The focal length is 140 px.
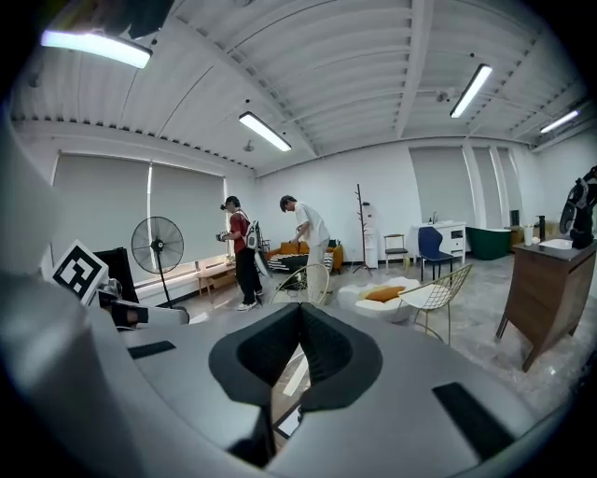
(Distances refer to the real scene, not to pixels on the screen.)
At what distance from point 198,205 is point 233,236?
1687 millimetres

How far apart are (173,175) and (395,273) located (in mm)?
4537

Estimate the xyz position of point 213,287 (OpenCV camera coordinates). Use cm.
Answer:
(-175.7, 109.0, 252.8)

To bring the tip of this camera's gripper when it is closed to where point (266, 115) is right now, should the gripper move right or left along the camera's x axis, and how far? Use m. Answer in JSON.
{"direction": "left", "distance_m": 0.521}

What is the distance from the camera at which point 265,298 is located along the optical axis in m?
2.06

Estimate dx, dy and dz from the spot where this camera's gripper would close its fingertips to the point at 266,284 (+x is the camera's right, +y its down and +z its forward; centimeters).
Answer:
(-62.3, 91.3, 246.9)

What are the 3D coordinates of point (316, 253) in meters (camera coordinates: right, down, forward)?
(0.207, 0.236, 1.666)

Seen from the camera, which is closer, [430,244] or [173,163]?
[430,244]

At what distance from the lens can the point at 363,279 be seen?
222.4 centimetres

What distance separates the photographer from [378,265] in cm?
273.9

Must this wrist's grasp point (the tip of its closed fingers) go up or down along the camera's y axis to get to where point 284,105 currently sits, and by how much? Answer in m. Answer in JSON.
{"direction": "up", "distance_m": 1.976}

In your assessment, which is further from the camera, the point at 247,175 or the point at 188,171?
the point at 247,175

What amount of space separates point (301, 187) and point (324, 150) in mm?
1047

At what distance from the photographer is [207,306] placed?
182.6 cm

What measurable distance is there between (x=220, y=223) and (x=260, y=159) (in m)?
1.92

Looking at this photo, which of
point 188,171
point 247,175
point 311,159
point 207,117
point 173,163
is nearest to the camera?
point 207,117

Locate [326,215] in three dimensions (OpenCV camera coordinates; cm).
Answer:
(65.6, -43.9, 330.1)

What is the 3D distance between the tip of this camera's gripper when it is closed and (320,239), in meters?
1.59

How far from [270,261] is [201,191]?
7.362 feet

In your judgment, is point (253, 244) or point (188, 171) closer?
point (253, 244)

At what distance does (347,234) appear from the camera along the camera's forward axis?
10.218 feet

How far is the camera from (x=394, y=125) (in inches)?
83.47

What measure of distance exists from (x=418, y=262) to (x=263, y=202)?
4175 millimetres

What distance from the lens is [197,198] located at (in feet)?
8.53

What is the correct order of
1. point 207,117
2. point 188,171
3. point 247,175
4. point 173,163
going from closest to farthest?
point 207,117 → point 173,163 → point 188,171 → point 247,175

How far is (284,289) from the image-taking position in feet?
7.56

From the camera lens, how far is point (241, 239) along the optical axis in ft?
5.92
